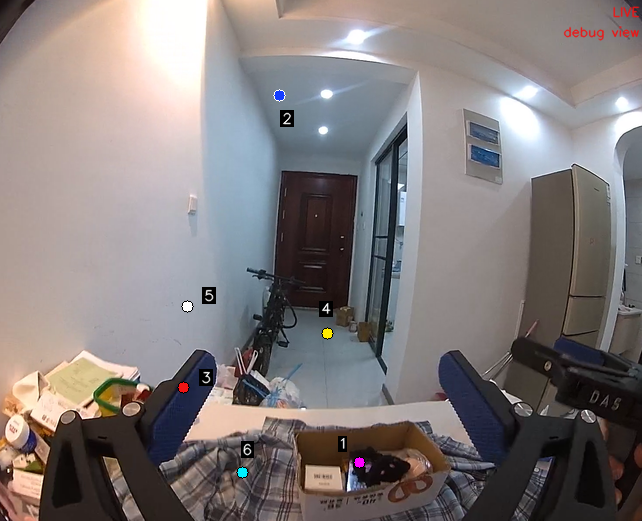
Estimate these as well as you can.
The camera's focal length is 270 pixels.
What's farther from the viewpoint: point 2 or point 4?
Point 4

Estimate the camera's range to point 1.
32.7 cm

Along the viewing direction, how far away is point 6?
30.1 cm

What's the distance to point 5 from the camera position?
125.9 cm

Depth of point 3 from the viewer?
7.8 cm

